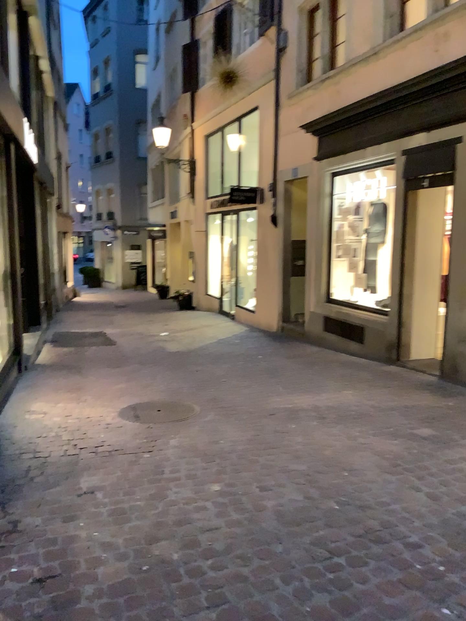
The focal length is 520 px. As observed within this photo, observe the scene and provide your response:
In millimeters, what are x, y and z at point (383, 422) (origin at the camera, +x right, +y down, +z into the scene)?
(1218, 953, 4148)

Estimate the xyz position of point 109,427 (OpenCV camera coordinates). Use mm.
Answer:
(-960, 964, 4031)

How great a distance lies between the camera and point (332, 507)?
8.98ft

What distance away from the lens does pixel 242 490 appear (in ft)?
9.66

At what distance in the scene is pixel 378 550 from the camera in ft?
7.68

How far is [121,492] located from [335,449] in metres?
1.51

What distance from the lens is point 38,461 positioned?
10.9ft

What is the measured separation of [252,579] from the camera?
2129mm

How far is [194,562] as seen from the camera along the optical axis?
2248 millimetres

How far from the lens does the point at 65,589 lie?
2059mm

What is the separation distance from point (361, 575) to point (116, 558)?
1.06 metres

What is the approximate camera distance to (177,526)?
2.54 meters

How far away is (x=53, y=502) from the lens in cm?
276

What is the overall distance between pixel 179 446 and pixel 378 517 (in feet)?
4.95

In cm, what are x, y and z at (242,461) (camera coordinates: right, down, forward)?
(7, 103, 338)
